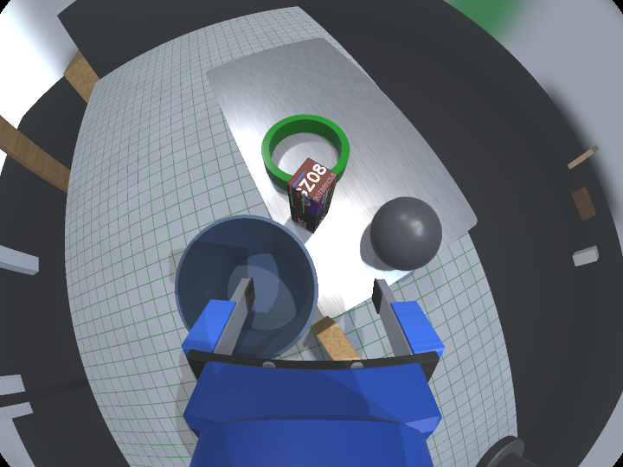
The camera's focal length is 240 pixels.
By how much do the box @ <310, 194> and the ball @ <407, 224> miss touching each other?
Approximately 4.1 centimeters
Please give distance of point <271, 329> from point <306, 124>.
Approximately 22.1 centimeters
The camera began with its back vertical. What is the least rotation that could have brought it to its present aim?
Approximately 74°
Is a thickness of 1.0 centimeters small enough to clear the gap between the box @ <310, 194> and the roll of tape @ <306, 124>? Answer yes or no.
No
